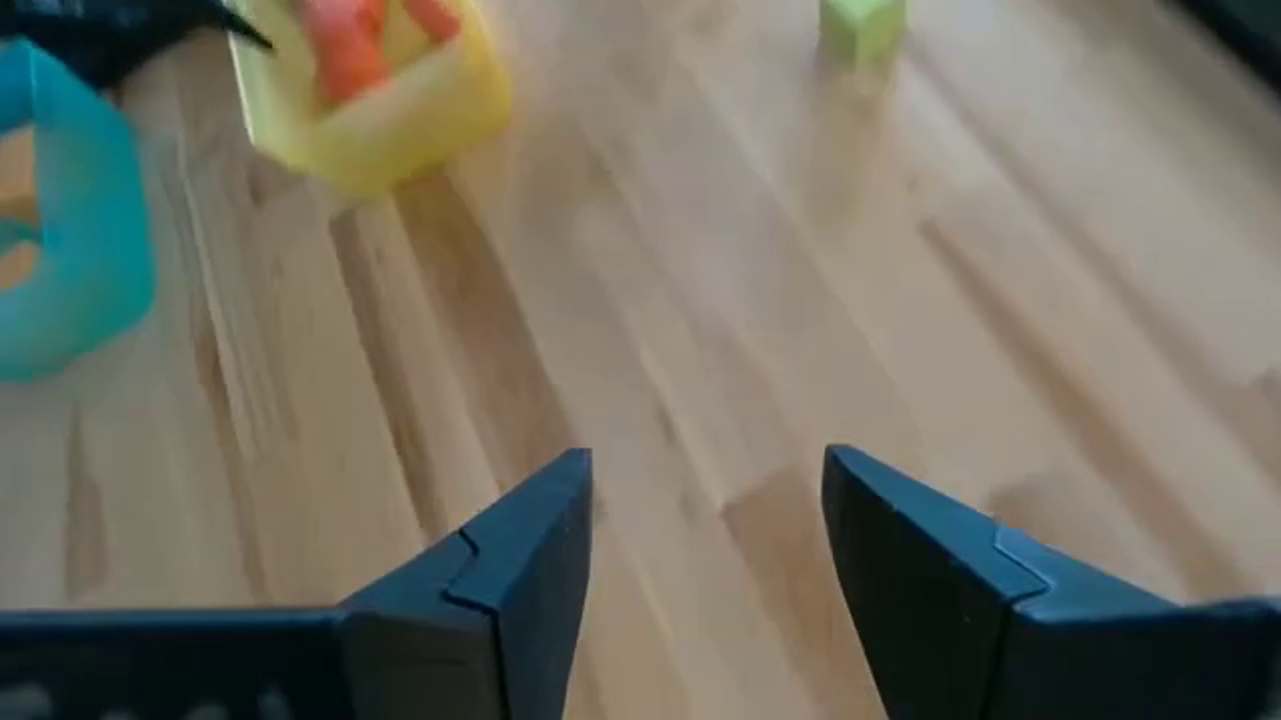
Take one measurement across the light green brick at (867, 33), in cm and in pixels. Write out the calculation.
Actual span ≈ 3.7 cm
Opposite edges: (821, 33), (901, 33)
Span in the image = 901 − 821 = 80 px
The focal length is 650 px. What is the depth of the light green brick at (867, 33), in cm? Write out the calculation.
Distance = focal length × actual span ÷ span in the image = 650 × 3.7 ÷ 80 = 30.1 cm
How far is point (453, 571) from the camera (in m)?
0.065
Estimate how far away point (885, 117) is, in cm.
30.4
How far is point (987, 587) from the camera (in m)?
0.062
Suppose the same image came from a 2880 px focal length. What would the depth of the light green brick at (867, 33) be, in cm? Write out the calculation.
Distance = focal length × actual span ÷ span in the image = 2880 × 3.7 ÷ 80 = 133.2 cm
